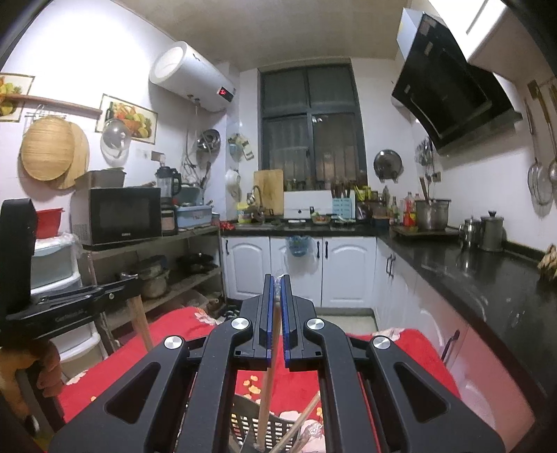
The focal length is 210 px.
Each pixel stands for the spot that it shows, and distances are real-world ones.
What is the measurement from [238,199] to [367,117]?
1.637 metres

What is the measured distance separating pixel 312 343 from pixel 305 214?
82.01 inches

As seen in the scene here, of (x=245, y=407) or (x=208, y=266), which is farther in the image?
(x=208, y=266)

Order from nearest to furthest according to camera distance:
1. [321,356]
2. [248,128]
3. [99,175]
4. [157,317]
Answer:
[321,356] < [99,175] < [157,317] < [248,128]

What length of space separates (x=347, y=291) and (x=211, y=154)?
1.772 m

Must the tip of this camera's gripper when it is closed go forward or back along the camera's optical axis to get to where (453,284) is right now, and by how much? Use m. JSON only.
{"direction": "forward", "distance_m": 0.263}

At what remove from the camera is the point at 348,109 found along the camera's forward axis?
1990mm

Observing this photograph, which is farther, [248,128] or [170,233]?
[248,128]

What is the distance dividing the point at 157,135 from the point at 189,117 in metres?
0.478

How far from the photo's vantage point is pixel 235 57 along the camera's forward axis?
1.897m

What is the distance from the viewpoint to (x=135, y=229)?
876 millimetres

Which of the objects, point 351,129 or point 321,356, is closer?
point 321,356

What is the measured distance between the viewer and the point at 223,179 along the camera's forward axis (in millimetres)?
2026

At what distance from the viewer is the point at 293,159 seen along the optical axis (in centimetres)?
226.5

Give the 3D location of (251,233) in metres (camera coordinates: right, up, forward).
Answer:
(-0.200, -0.044, 1.717)

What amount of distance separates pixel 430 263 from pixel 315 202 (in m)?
1.569

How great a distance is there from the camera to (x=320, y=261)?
1584 mm

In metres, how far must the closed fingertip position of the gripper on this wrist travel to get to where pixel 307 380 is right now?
0.369

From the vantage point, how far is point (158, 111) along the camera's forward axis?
1.387 m

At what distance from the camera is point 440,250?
2.372ft

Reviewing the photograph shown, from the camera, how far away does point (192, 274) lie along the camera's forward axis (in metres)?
1.538

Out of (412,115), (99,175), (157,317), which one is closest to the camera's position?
(99,175)

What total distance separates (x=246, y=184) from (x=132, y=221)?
4.942 ft

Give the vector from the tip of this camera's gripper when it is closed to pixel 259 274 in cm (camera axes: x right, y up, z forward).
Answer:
(-14.1, -33.9, 160.7)

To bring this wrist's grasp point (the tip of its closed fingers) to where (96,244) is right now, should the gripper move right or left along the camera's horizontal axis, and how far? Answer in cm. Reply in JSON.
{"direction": "left", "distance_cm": 81.6}

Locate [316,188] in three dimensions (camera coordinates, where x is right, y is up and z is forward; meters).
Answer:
(0.410, 0.409, 2.155)

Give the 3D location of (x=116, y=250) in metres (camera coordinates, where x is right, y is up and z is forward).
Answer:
(-0.753, -0.101, 0.792)
